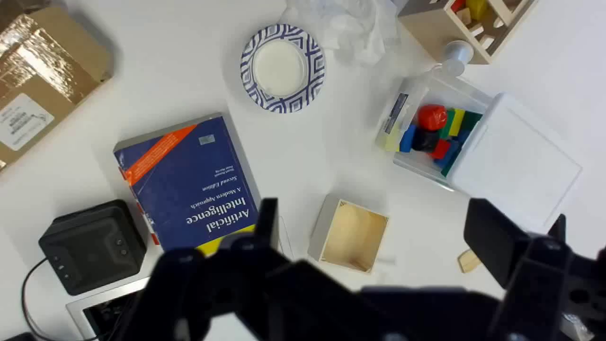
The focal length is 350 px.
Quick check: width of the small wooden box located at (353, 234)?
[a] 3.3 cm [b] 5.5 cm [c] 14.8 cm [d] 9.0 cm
[c]
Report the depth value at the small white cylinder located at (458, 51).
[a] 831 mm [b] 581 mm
[b]
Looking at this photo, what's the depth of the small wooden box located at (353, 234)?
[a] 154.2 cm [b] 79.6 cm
[b]
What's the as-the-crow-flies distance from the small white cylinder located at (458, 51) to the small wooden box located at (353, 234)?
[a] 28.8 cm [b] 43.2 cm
[b]
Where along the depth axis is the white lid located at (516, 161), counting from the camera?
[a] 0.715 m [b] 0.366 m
[a]
